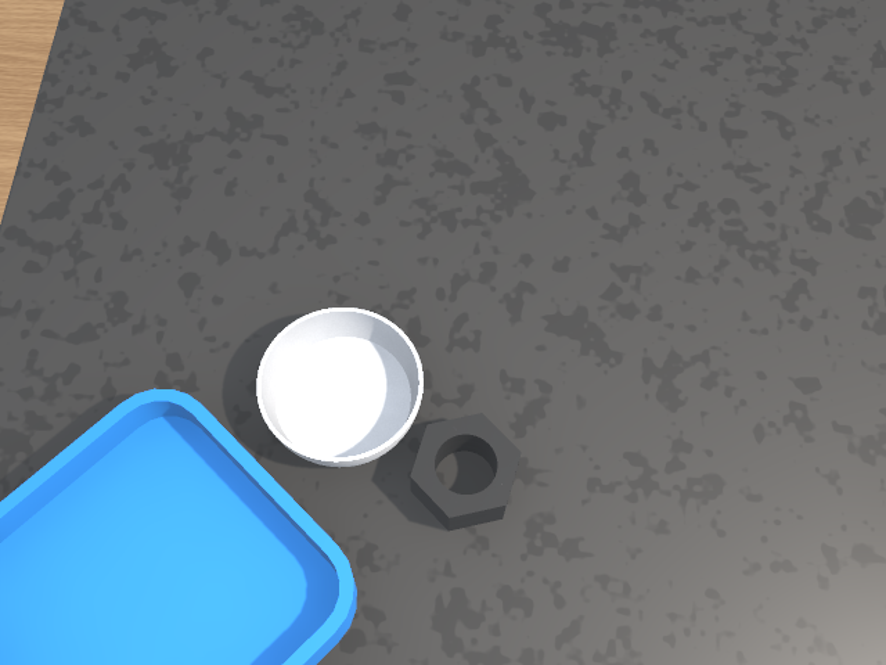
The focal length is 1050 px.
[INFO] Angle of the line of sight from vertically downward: 25 degrees
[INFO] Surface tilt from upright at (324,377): 90 degrees
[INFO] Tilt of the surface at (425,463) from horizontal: 0 degrees
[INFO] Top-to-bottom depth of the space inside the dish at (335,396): 0.02 m
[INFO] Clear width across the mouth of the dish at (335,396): 0.06 m
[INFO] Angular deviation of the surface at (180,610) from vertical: 90 degrees
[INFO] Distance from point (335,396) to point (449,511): 0.07 m
